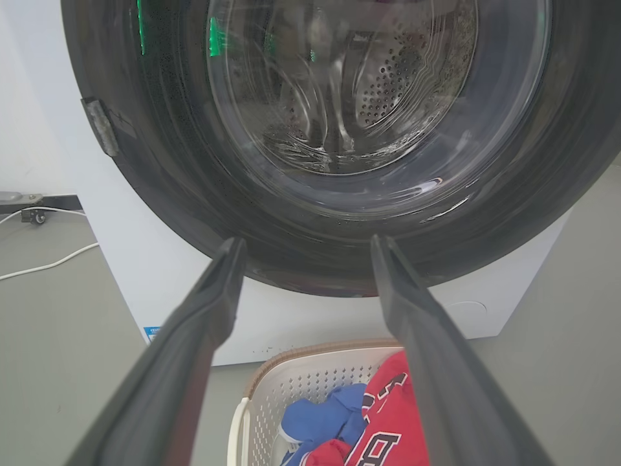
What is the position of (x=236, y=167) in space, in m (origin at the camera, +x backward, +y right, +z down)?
(-0.329, -0.076, -0.067)

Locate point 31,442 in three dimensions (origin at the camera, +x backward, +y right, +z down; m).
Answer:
(-0.477, -0.423, 0.317)

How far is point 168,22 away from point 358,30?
0.173 m

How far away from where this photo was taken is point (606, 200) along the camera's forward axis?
39.76 inches

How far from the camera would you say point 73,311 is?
0.677 meters

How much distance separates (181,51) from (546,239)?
506mm

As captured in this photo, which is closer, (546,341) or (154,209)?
(154,209)

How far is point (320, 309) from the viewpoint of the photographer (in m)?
0.476

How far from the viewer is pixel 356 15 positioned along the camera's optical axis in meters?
0.295

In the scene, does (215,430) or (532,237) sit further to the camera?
(215,430)

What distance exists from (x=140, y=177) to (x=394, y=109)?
27.6 cm

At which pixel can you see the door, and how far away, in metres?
(170, 162), 0.292 metres

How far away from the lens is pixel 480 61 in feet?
1.074

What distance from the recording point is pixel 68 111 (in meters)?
0.279

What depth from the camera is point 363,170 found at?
39.2cm

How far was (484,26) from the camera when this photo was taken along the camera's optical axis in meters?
0.308

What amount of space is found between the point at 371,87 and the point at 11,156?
40.66 inches

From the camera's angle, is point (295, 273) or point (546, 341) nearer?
point (295, 273)
